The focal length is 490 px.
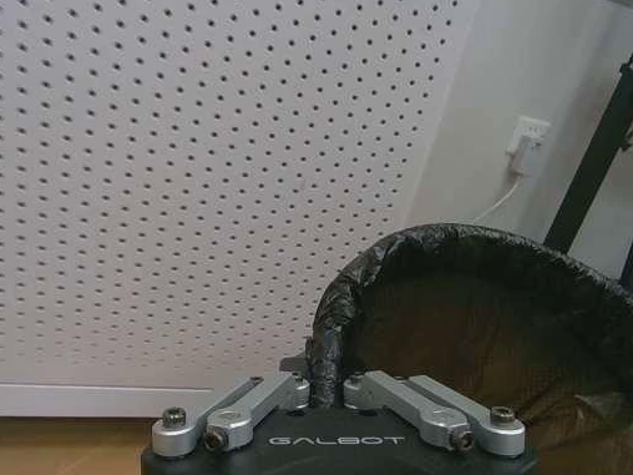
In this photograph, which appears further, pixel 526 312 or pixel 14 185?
pixel 14 185

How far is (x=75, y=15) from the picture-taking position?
38.9 cm

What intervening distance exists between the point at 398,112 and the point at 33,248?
1.244ft

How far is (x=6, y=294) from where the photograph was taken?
467mm

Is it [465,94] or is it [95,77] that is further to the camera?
[465,94]

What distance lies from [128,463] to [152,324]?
0.183 metres

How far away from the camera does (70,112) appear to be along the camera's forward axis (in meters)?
0.417

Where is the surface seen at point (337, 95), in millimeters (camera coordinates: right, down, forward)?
(19, -135, 470)

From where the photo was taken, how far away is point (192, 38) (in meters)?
0.417

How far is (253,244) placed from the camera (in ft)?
1.684

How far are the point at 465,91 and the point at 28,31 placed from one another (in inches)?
32.27

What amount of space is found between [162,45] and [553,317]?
0.364 m

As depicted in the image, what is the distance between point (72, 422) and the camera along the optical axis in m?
0.601

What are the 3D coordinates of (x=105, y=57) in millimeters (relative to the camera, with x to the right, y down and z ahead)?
(-177, -151, 406)

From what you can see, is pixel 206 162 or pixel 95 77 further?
pixel 206 162

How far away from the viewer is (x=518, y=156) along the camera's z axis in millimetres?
1074

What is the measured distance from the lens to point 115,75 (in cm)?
41.4

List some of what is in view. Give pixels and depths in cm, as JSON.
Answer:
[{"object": "bin", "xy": [482, 323], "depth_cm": 29.6}]
